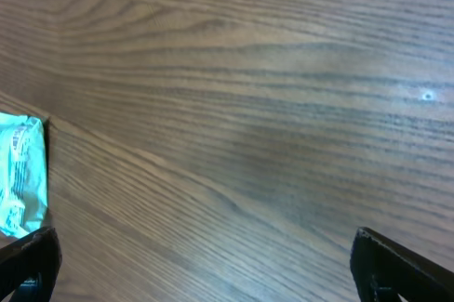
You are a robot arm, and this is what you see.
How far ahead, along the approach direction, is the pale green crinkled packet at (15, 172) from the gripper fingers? 17.7 centimeters
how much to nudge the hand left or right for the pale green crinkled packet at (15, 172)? left by 18.5 centimeters
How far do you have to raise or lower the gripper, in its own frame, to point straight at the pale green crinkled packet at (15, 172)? down by 8.5 centimeters
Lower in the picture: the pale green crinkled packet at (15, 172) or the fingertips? the fingertips
